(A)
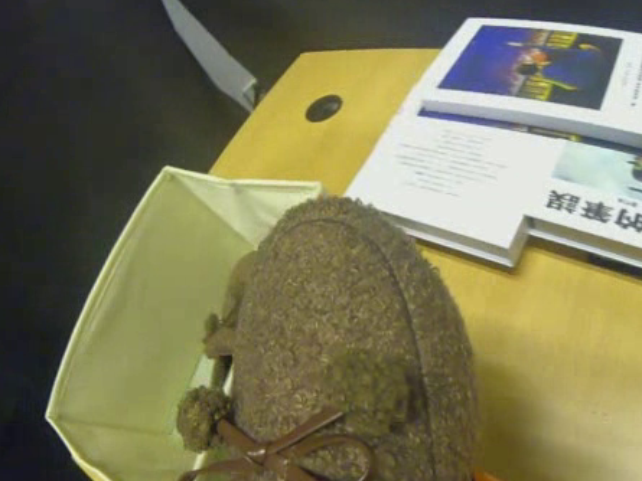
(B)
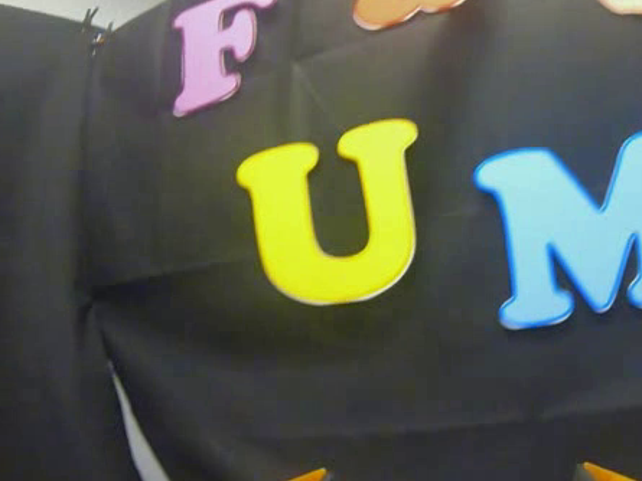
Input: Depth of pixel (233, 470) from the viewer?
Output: 87.7 cm.
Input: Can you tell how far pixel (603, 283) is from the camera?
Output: 58.8 cm.
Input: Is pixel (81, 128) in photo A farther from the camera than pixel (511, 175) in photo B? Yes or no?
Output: Yes.
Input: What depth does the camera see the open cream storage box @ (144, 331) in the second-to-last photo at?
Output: 42.7 cm.
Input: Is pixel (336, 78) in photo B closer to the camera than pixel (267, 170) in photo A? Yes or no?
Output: No.
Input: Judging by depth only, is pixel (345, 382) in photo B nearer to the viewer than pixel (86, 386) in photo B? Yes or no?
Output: Yes.
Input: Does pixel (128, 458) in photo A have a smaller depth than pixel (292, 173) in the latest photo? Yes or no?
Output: Yes.
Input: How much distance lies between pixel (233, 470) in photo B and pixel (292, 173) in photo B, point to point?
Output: 68.7 cm.
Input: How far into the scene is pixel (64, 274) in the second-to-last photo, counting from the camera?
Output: 87.6 cm.
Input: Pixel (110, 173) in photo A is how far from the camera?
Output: 90.7 cm.
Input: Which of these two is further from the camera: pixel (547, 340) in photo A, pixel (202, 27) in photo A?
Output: Pixel (202, 27) in photo A.
